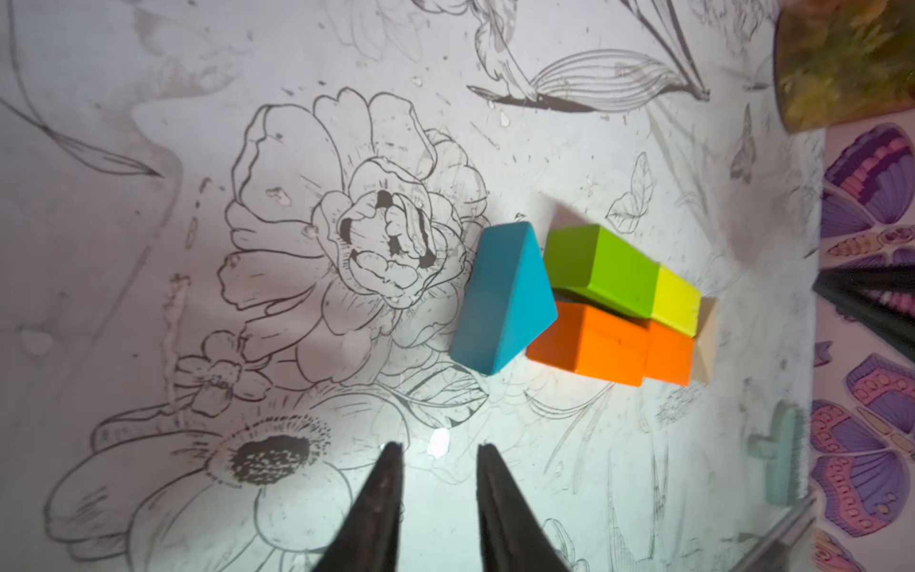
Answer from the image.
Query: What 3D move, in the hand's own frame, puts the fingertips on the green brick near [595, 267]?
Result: right by 7.2 cm, up by 2.6 cm, forward by 7.4 cm
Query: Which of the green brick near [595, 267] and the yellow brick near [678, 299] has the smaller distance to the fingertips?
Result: the green brick
